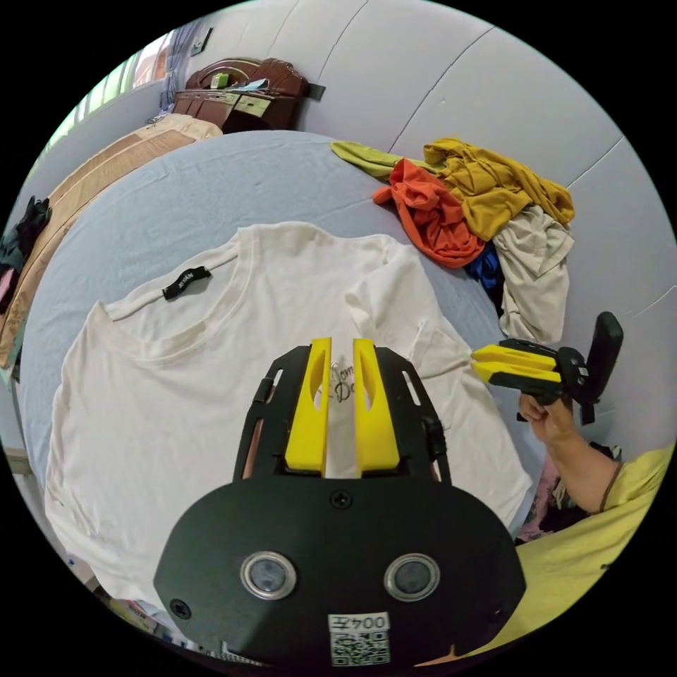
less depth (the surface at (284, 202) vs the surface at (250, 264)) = The surface at (250, 264).
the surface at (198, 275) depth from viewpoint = 217 mm.
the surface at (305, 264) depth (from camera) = 288 mm.
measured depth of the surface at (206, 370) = 198 mm.
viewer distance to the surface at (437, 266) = 434 mm.
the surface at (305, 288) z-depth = 277 mm.
